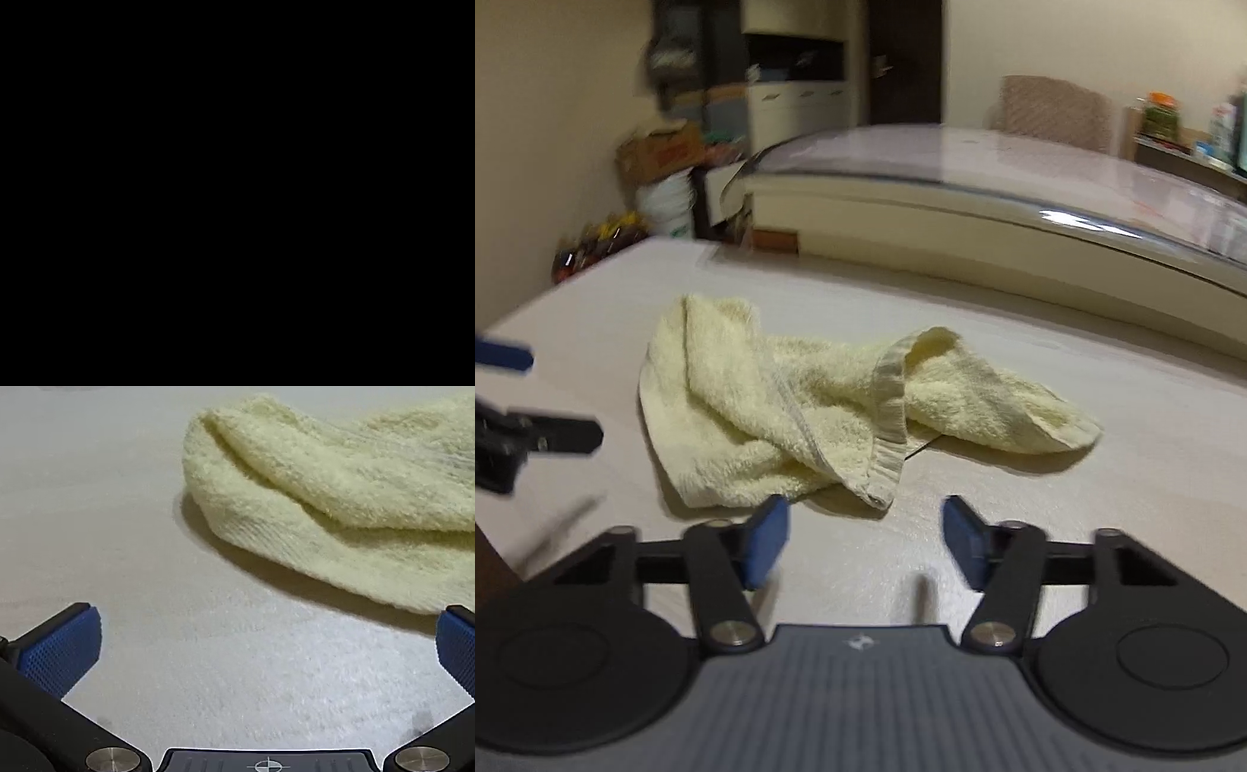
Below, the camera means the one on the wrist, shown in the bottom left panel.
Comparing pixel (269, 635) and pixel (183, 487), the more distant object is pixel (183, 487).
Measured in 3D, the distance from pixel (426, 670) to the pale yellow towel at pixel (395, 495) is 78 mm.
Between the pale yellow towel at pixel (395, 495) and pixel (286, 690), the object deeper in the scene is the pale yellow towel at pixel (395, 495).
